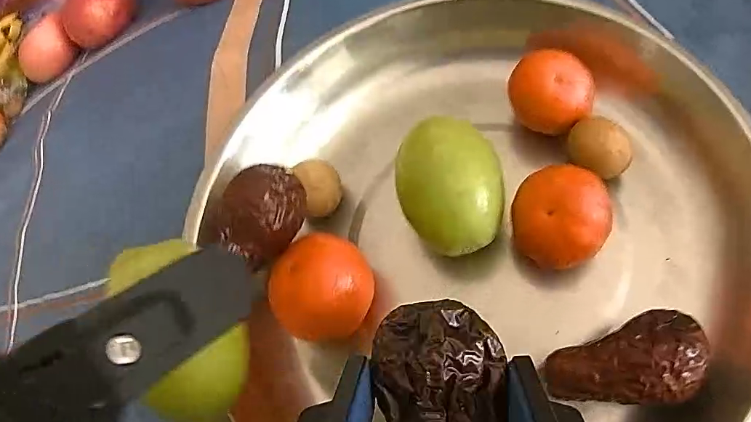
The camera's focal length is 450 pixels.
1. To land on the wrinkled brown dried fruit seen at (256, 218), should the wrinkled dark fruit seen at (438, 363) move up or down on screen?
1) down 2) up
2) up
2. The wrinkled brown dried fruit seen at (256, 218): which way does the wrinkled dark fruit seen at (438, 363) have to move to get there, right or left?
1) right 2) left
2) left
3. Taking the wrinkled dark fruit seen at (438, 363) as the starting point, is the green fruit seen at (451, 192) up or down in the frame?
1) down 2) up
2) up
